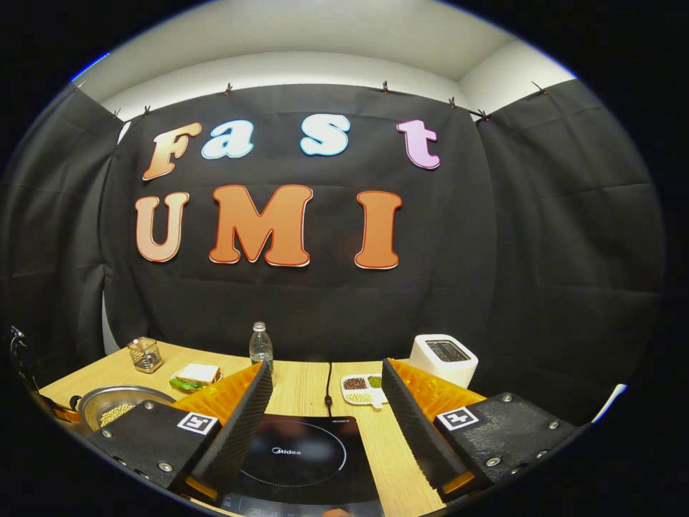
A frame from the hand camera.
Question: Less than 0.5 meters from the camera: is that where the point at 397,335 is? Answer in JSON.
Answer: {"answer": false}

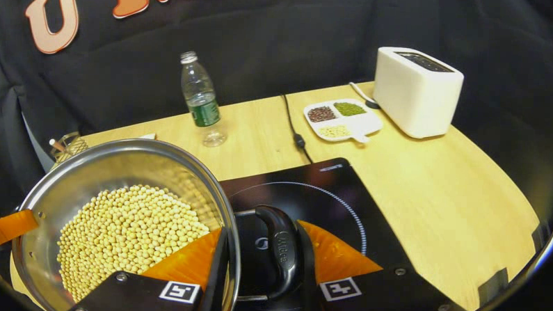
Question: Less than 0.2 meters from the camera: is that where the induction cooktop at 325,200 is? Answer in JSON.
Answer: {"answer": false}

